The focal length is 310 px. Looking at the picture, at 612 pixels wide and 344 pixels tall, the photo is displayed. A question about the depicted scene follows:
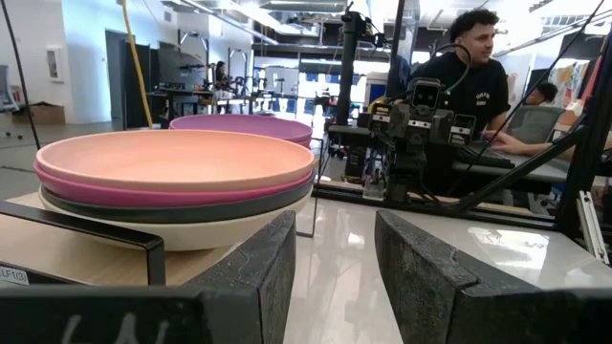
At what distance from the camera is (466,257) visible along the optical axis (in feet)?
0.230

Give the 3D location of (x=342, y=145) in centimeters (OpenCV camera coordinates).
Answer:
(12.5, -10.7, 113.4)

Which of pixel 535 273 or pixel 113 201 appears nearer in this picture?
pixel 113 201

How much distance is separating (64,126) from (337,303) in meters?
5.900

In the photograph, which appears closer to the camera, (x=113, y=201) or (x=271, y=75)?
(x=113, y=201)

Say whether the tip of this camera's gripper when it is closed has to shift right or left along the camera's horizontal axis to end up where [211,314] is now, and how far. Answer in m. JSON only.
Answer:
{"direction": "left", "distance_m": 0.022}

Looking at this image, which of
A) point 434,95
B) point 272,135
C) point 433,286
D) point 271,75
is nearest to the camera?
point 433,286

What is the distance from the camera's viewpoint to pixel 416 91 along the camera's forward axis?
617 millimetres

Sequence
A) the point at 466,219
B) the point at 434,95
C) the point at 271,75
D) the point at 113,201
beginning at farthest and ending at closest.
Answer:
1. the point at 271,75
2. the point at 466,219
3. the point at 434,95
4. the point at 113,201

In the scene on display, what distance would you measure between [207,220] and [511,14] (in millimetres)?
5330

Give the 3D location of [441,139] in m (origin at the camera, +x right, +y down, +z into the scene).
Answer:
(0.232, -0.061, 0.539)

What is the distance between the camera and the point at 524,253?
1.813ft

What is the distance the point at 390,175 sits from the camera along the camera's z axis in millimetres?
735

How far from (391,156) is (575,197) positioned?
1.262 feet

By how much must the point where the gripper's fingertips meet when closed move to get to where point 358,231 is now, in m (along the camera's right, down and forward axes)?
(0.084, 0.089, 0.478)

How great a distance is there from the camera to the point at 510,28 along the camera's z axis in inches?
165.37

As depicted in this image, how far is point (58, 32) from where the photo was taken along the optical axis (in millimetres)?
4625

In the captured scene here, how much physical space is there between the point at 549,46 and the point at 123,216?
211.44 inches

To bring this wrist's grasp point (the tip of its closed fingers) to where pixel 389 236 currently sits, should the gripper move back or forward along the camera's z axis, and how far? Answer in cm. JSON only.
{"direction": "back", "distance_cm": 2.0}

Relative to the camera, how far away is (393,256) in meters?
0.087

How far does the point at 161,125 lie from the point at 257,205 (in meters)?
3.926

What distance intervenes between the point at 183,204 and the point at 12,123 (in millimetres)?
5960

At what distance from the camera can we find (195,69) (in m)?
3.704

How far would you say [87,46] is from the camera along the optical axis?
4.837 m

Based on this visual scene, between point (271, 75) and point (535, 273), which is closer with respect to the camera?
point (535, 273)

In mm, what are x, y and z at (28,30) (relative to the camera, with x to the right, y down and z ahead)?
(-4148, -2144, 4541)

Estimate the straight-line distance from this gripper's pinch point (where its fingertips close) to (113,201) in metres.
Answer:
0.139
